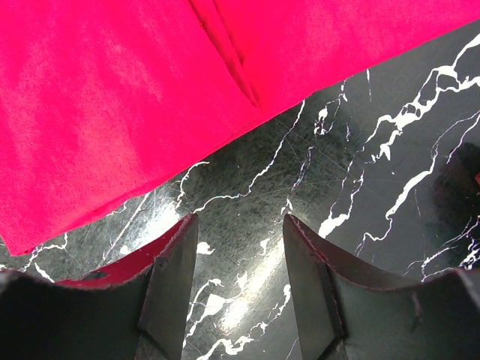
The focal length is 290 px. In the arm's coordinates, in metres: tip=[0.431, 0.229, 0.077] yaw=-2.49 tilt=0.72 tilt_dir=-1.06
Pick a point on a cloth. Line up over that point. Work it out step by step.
Cloth: at (122, 91)
Where the gripper would land: (229, 196)
Offset right in the image ≈ -0.064 m
Offset up in the image ≈ 0.069 m
Image right, in the arm's axes = (cos(yaw), sin(yaw)) = (cos(-2.49), sin(-2.49)) = (-0.795, -0.606)
Image up, in the arm's axes = (-sin(yaw), cos(yaw)) = (0.606, -0.795)
Move = offset right * image right + offset up * image up = -0.064 * (-0.795, -0.606) + 0.069 * (0.606, -0.795) = (0.093, -0.016) m
Goal = tip + move = (0.431, 0.229) + (0.093, -0.016) = (0.524, 0.213) m
Length of the move = sqrt(0.093^2 + (-0.016)^2) = 0.094 m
Already lined up (within 0.02 m)? 0.094 >= 0.02, so no
